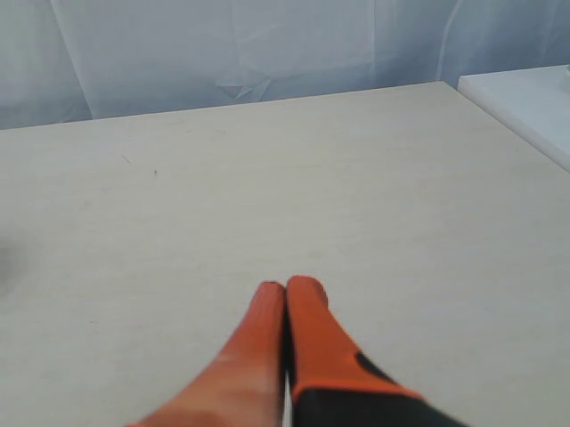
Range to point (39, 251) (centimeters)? 40.5 cm
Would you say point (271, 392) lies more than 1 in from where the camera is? yes
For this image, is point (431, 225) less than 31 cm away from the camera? no
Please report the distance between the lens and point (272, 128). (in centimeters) 58.6 cm
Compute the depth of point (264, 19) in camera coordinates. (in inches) 25.4 in
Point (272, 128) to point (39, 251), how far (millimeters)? 310 mm
